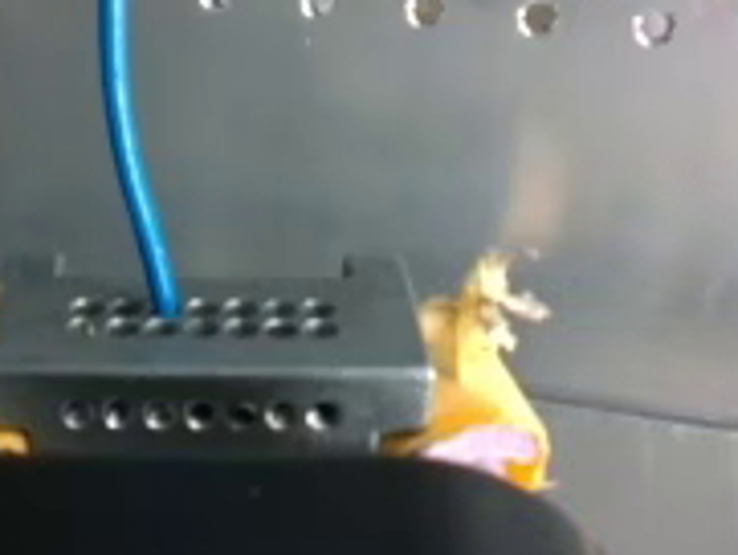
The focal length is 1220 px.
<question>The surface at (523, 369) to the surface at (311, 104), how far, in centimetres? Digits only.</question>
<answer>6.5</answer>
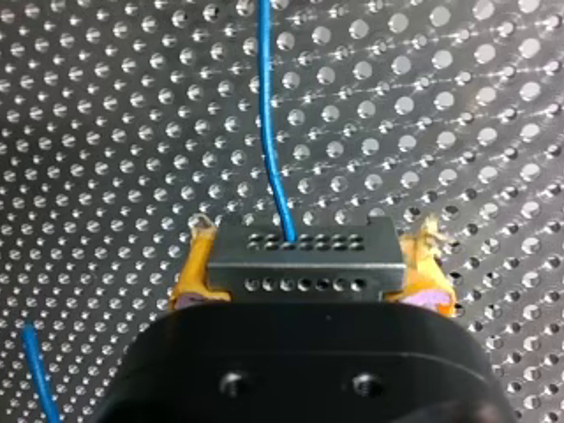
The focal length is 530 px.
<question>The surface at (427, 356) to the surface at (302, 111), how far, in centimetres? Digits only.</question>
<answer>23.4</answer>
